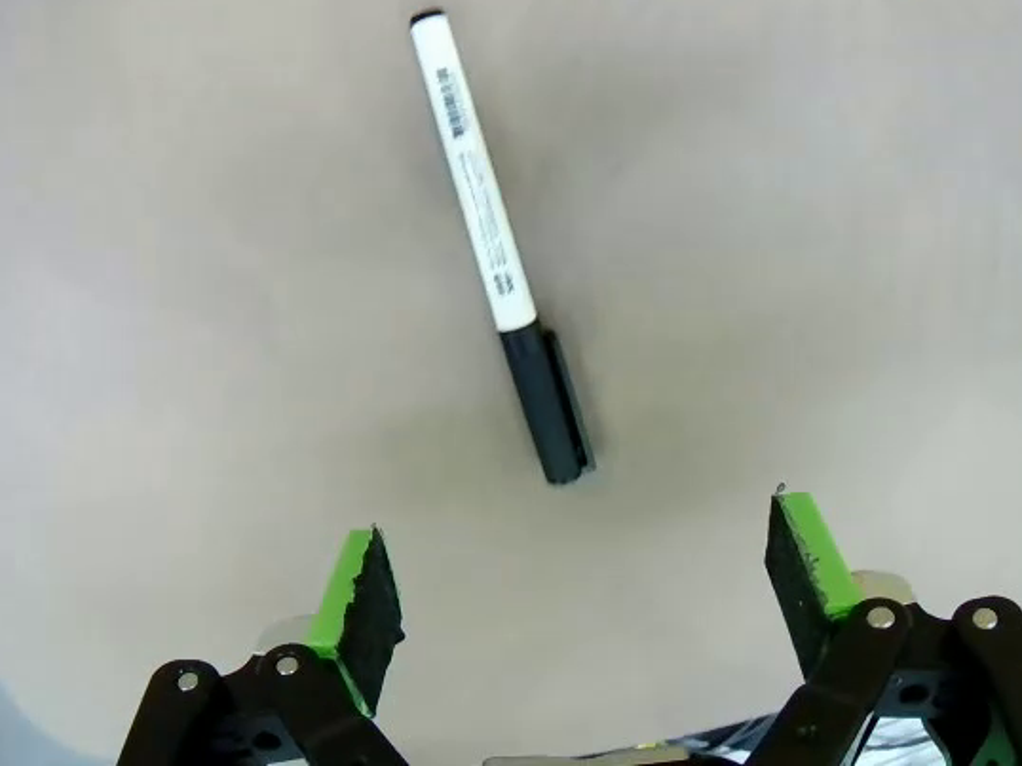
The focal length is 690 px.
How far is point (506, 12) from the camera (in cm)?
17.3
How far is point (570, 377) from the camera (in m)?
0.196
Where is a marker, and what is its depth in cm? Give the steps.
Location: (534, 348)
Opposite edges: (424, 12), (573, 477)
Apparent span = √((573 − 424)² + (477 − 12)²) = 488 px
True span ≈ 13.8 cm
Depth = focal length × true span ÷ apparent span = 690 × 13.8 ÷ 488 = 19.5 cm
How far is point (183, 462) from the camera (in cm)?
22.2
